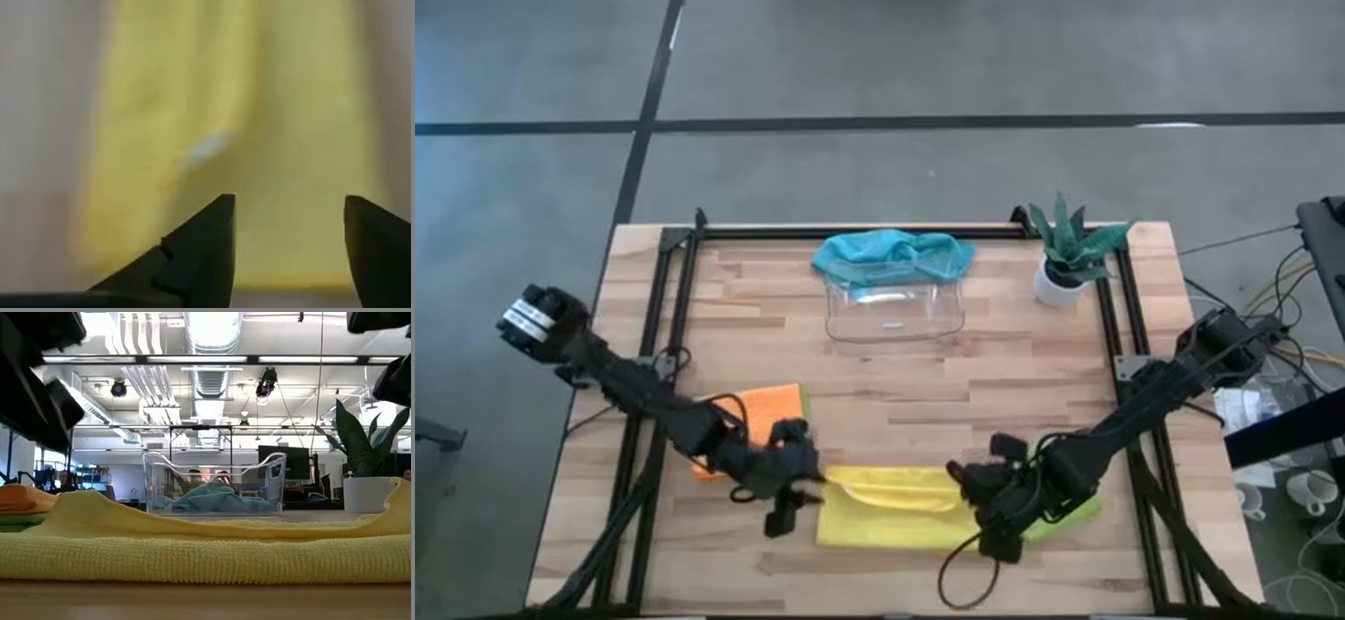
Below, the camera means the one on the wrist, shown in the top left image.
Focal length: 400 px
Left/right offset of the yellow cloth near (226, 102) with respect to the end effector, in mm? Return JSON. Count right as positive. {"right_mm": -25}
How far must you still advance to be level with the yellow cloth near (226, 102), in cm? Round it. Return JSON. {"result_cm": 10}
